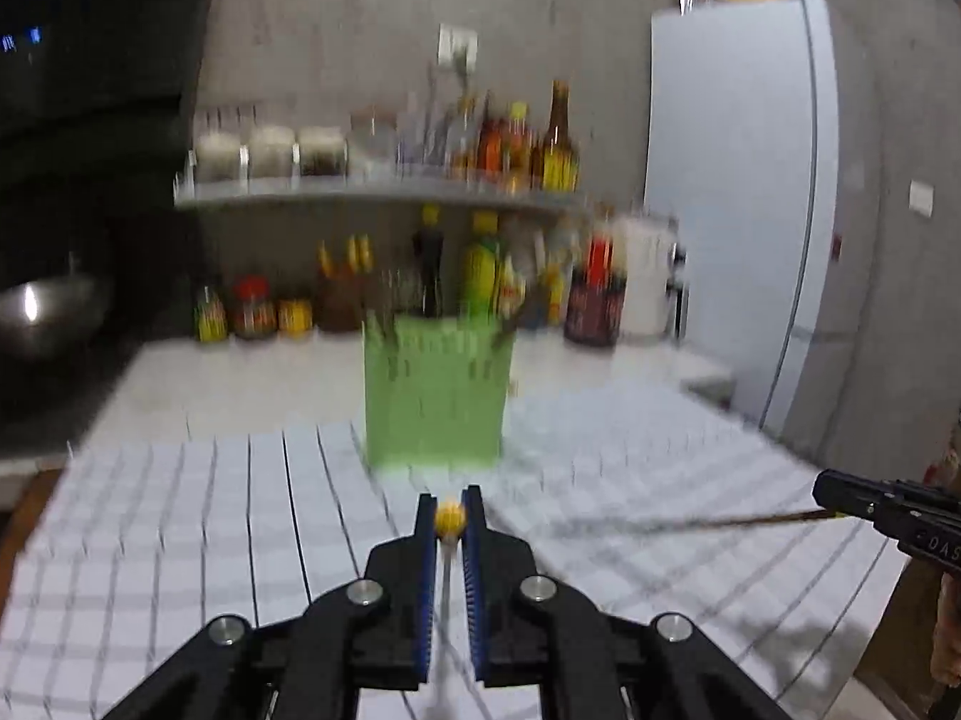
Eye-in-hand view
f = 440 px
The true width of the green perforated holder at (x=435, y=388) is 13.4 cm.
Straight-line distance, the green perforated holder at (x=435, y=388) to the white fridge at (x=764, y=147): 90.3 cm.
